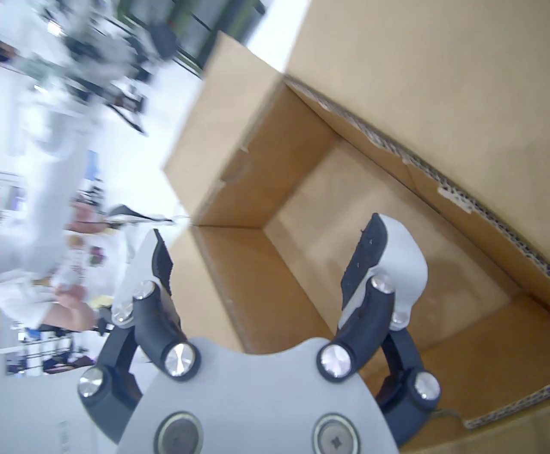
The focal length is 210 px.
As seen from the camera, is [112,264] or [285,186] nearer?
[285,186]

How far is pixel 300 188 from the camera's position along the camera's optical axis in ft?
1.200

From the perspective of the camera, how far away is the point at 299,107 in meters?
0.245

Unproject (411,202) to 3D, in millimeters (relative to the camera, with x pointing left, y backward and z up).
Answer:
(-182, -252, 19)

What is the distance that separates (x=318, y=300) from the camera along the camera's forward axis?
0.330 metres

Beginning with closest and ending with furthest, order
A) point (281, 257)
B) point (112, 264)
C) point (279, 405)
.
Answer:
point (279, 405) → point (281, 257) → point (112, 264)

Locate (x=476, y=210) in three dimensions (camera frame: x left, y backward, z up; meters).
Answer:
(-0.116, -0.105, 0.004)

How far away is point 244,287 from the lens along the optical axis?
27.7 centimetres

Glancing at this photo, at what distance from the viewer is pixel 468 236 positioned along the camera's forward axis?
0.656ft

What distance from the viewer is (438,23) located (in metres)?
0.100

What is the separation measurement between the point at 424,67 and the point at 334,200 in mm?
222

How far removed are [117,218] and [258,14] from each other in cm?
155.6

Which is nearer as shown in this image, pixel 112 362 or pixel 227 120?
pixel 112 362

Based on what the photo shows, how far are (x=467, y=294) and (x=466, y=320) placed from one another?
29mm

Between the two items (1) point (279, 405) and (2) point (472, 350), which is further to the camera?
(2) point (472, 350)

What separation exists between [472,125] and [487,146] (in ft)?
0.045

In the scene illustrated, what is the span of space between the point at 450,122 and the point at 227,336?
0.877 feet

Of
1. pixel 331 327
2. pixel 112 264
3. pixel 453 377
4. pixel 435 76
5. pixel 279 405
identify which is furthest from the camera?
pixel 112 264

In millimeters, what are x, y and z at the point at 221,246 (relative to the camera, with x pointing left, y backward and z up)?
(72, -308, -45)

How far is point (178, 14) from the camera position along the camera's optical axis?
1.207 m

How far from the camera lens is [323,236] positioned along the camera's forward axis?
1.087ft

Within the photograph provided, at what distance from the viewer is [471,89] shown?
3.71 inches

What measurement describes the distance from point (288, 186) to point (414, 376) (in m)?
0.321
